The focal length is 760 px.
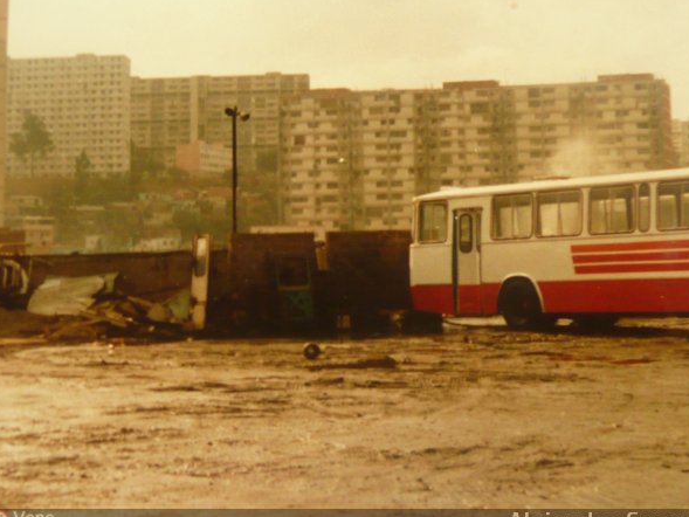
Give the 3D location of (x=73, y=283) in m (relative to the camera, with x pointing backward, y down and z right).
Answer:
(-18.66, 0.61, -6.61)

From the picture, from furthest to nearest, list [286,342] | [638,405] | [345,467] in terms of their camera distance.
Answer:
1. [286,342]
2. [638,405]
3. [345,467]

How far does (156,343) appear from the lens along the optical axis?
579 inches

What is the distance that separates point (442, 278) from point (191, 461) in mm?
11108

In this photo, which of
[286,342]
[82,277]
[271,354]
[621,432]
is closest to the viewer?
[621,432]

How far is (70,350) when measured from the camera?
1330 centimetres

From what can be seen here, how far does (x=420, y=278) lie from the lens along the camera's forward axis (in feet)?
53.7

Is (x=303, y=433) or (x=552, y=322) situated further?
(x=552, y=322)

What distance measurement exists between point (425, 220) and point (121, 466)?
39.4 feet

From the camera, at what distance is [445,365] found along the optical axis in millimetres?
10487

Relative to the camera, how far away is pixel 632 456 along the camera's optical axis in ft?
17.6

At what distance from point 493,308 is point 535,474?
34.7 ft

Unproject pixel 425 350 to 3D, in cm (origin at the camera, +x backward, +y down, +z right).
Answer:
(-1258, 151, 133)

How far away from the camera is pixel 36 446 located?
5894 millimetres

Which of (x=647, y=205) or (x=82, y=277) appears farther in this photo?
(x=82, y=277)

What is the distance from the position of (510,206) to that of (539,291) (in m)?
1.87

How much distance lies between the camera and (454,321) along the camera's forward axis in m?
19.5

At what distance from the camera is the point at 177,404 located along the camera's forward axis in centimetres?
767

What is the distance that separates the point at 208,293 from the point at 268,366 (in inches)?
305

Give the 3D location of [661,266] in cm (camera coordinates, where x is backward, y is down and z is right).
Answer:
(-1330, 13, 553)

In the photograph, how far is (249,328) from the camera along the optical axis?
1780cm

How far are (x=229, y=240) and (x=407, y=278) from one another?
15.3ft
